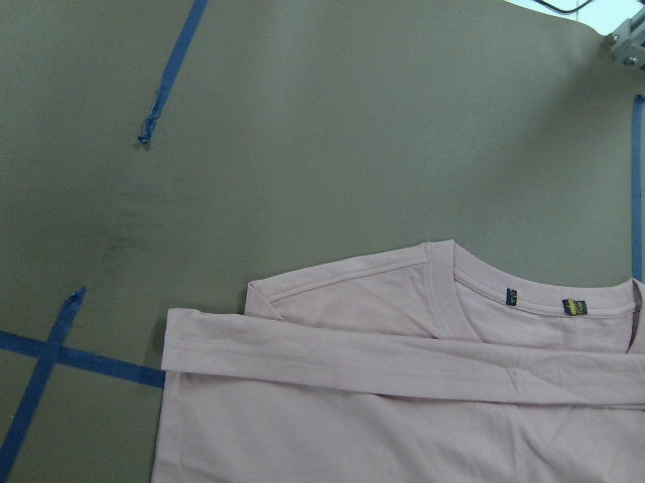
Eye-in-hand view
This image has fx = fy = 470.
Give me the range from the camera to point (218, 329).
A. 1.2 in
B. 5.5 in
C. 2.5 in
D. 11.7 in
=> D
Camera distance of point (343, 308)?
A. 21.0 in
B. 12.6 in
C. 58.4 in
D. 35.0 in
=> B
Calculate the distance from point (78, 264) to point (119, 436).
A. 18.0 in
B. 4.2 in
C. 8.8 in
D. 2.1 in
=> B
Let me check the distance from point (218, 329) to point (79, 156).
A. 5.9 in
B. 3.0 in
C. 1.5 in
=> A
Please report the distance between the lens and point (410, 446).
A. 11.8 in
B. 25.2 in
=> A
